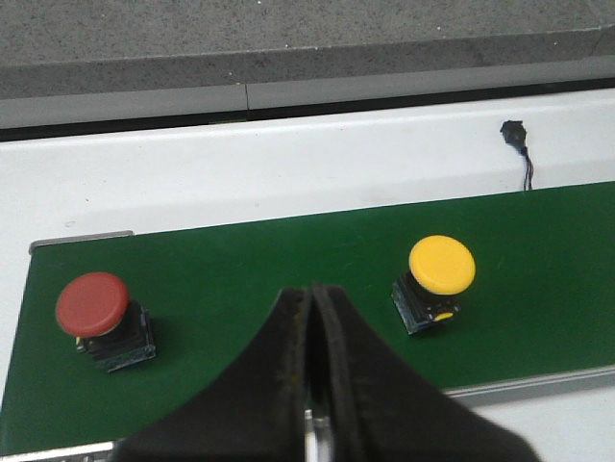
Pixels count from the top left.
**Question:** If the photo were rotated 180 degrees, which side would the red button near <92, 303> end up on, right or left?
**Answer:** Right.

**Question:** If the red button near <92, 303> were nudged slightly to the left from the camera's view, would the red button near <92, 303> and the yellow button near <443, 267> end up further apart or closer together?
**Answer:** Further apart.

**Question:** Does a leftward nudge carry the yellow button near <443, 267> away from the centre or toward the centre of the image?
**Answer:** Toward the centre.

